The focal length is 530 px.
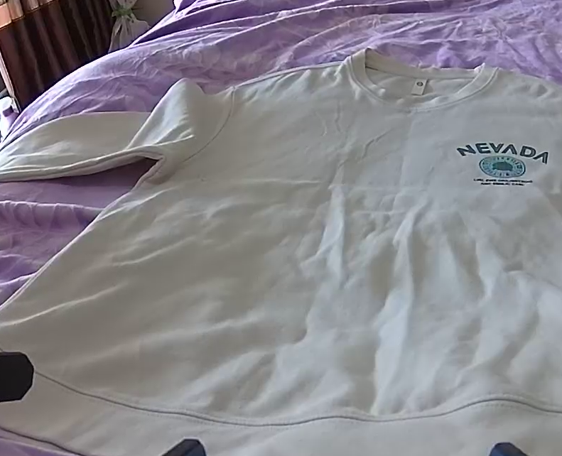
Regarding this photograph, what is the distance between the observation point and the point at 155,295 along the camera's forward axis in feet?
1.269

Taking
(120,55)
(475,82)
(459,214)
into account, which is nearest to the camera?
(459,214)

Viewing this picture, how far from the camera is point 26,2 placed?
1550mm

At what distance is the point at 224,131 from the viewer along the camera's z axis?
61.8cm

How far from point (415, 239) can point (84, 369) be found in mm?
270

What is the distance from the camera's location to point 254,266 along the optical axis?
42.0 cm

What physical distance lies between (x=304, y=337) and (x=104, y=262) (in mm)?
178

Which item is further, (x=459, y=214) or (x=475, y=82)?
(x=475, y=82)

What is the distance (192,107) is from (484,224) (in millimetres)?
378

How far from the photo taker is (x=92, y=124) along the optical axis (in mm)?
670

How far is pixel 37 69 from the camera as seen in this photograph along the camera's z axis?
5.513 ft

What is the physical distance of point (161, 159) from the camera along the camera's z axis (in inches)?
21.49

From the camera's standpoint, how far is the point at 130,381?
1.047 feet

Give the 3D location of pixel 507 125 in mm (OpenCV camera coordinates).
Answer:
(248, -123, 554)

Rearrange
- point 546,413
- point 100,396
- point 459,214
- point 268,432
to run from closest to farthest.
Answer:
point 546,413 → point 268,432 → point 100,396 → point 459,214

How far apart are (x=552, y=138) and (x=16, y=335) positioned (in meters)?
0.539

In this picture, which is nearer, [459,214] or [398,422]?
[398,422]

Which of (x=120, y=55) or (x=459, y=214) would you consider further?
(x=120, y=55)

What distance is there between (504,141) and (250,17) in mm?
553

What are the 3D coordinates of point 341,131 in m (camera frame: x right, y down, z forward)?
(0.065, -0.109, 0.588)

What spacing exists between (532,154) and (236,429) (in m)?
0.415

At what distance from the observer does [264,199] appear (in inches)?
19.57

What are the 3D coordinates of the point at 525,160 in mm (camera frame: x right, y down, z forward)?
(243, -75, 499)
